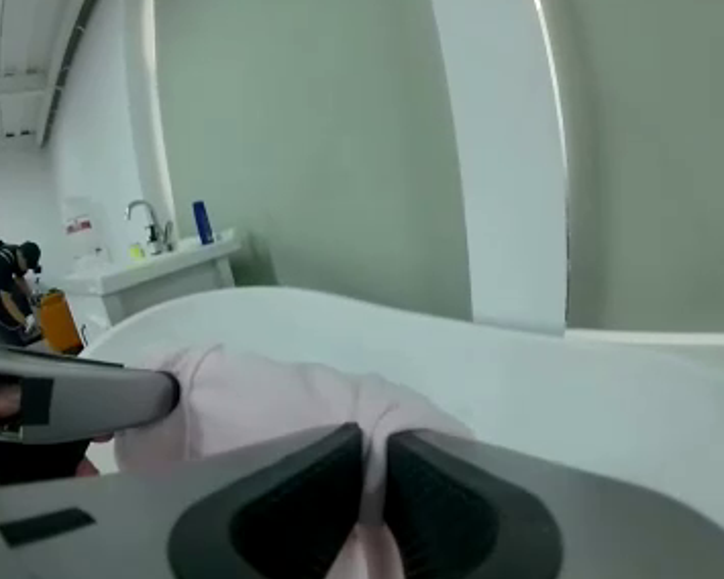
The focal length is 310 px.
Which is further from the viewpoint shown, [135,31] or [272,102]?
[135,31]

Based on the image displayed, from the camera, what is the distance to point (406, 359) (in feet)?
2.439

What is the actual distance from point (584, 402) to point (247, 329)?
0.862m

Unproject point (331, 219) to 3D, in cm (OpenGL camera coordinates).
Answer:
(-10.4, 23.6, -101.9)

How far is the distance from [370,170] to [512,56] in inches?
19.81

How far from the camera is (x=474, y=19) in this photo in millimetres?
477

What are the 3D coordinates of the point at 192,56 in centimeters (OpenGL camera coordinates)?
(-81.4, 109.9, -113.9)

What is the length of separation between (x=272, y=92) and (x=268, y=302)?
75.6cm

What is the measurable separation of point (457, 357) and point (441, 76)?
0.708m

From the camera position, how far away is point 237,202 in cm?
126.0

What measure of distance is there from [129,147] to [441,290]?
5.811 ft

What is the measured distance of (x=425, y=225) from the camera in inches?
33.61

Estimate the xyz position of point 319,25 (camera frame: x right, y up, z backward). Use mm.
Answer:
(-143, 843, -793)

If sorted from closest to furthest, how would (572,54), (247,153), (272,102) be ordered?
(572,54)
(272,102)
(247,153)

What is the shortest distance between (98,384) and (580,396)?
2.392 ft

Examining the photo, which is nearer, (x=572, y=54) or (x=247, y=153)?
(x=572, y=54)

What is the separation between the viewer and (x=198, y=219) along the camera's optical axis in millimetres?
1045

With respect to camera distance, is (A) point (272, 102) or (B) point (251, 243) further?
(B) point (251, 243)

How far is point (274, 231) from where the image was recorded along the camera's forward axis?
119.0 centimetres

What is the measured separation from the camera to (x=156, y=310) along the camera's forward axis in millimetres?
733

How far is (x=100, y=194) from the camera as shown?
1854 mm

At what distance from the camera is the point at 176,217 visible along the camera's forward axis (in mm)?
1595

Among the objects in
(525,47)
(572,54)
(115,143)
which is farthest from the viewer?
(115,143)
